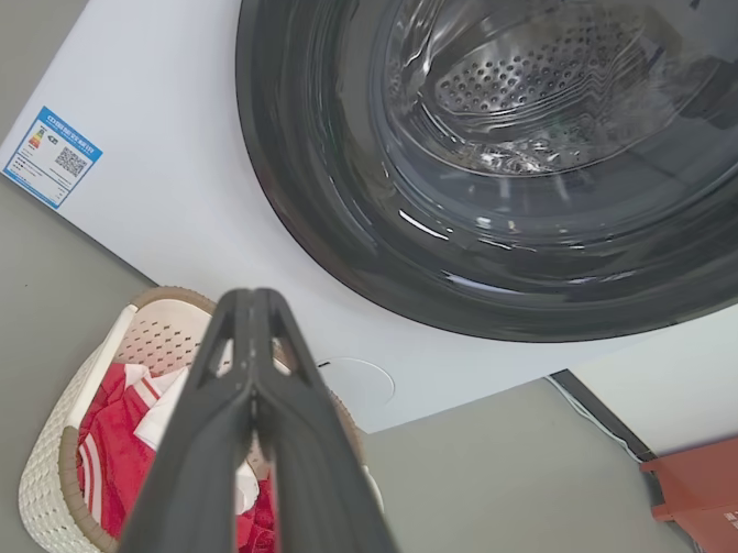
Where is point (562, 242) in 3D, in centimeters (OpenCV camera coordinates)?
(19.2, -3.6, 60.3)

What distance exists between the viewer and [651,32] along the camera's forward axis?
0.483 meters

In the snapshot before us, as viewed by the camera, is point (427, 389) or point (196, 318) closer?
point (196, 318)

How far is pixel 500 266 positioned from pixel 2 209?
21.40 inches

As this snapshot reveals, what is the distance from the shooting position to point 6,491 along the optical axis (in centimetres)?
43.9

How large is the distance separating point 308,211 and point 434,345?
0.819 feet

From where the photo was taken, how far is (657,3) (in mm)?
466

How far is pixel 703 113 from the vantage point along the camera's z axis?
516mm

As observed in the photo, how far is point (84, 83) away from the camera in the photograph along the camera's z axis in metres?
0.444

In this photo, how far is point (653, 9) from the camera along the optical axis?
47.1 centimetres

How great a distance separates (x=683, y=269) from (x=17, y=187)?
694 mm

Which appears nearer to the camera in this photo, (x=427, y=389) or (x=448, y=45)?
(x=448, y=45)

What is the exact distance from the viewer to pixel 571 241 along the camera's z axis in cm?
60.1

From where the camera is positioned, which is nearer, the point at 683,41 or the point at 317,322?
the point at 683,41

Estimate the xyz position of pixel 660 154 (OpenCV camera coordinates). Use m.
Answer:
(0.259, -0.112, 0.546)

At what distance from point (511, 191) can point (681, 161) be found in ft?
0.471

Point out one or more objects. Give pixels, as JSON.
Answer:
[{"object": "basket", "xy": [56, 484]}]

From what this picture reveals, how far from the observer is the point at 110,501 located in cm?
44.9
